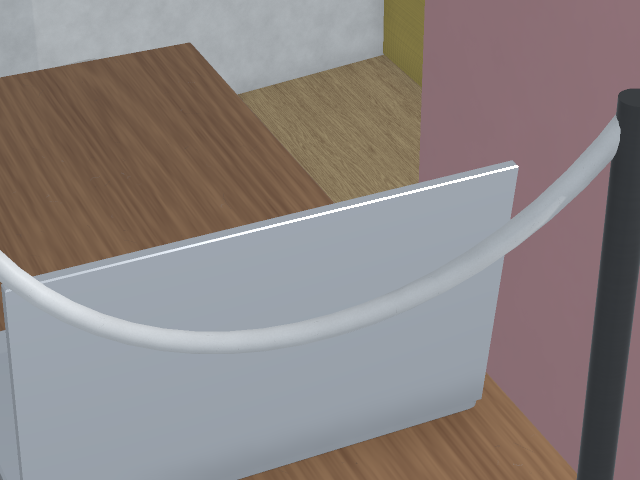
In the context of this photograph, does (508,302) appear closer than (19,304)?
No

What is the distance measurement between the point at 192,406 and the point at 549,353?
31.00 inches

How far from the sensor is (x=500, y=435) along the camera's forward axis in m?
1.140

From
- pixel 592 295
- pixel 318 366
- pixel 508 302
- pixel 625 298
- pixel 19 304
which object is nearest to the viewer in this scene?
pixel 625 298

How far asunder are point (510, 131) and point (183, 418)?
0.777 meters

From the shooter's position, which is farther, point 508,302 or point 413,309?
point 508,302

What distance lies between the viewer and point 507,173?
3.378 feet

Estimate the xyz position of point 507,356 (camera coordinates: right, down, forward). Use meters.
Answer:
(0.220, 0.137, 1.842)

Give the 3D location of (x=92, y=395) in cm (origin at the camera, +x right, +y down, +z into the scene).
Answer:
(-14.3, 9.8, 98.6)

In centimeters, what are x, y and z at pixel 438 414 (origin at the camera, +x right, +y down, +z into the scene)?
(8.7, 12.8, 115.2)

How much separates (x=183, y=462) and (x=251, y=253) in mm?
175

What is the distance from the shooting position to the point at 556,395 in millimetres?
1749

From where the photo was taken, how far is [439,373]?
3.686 ft

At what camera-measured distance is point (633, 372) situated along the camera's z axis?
158.4cm

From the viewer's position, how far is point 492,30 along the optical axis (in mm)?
1700

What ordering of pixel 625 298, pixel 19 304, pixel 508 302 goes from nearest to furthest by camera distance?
pixel 625 298 < pixel 19 304 < pixel 508 302

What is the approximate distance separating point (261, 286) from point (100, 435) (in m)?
0.143

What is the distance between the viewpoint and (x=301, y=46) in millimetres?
3646

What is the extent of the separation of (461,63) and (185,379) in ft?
2.825

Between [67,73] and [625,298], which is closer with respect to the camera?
[625,298]

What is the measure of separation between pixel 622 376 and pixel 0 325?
2.062 feet

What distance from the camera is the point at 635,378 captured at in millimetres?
1583

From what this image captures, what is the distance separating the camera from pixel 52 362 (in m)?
0.955
